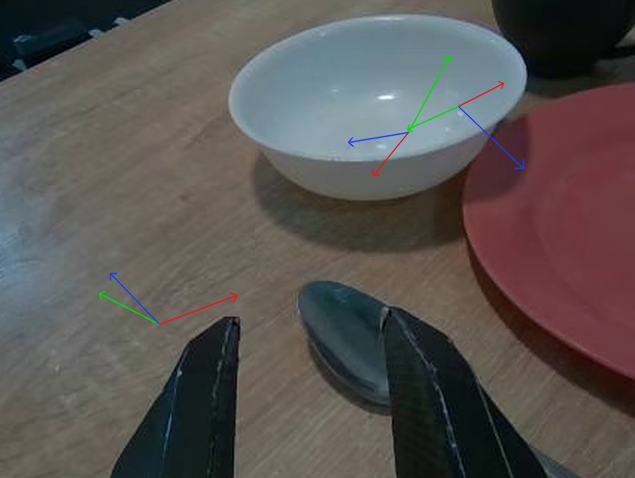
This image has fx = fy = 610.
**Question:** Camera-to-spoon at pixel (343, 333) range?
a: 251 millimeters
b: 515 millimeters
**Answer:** a

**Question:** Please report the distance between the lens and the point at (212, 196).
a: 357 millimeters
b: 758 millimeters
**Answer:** a

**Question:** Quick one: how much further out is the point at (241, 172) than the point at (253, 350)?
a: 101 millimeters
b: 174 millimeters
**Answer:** a

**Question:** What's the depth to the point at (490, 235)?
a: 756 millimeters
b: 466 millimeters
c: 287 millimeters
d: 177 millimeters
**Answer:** c

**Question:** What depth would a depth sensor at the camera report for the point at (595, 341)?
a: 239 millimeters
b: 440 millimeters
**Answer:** a

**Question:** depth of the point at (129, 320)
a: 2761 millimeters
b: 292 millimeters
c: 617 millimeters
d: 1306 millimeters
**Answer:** b

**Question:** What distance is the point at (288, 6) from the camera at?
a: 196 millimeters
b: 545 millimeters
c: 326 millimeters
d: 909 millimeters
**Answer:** b

